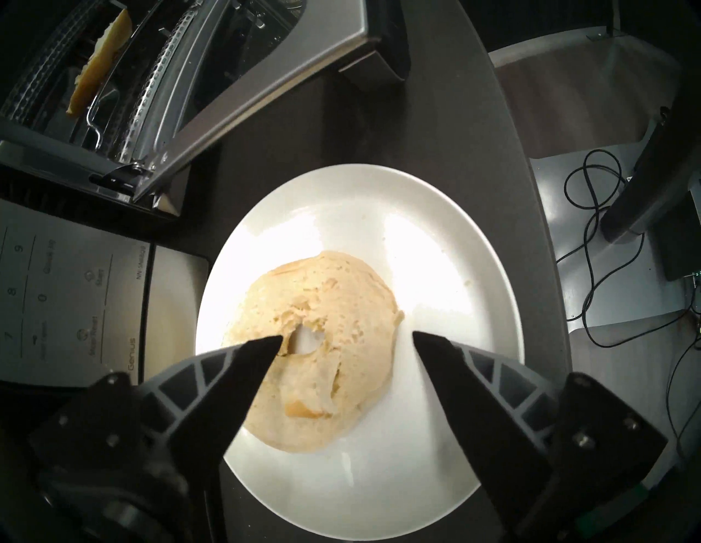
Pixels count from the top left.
Question: Can you tell me whether point <518, 356> or point <133, 180> is closer to the camera?
Answer: point <518, 356>

Question: Give me the range from the camera to the white plate at <435, 246>.
Answer: 11.8 cm

Question: Is point <303, 520> less than 7.7 cm from the camera?
Answer: no

Question: Depth of point <215, 58> from the viewer?
Answer: 22.4 cm

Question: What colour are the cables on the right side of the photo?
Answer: Black

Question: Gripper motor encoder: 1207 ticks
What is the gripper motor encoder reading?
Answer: 1207 ticks

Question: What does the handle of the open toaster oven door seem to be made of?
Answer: It seems to be made of metal.

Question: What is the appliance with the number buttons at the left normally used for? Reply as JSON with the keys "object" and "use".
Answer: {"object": "microwave oven", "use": "heating and cooking food"}

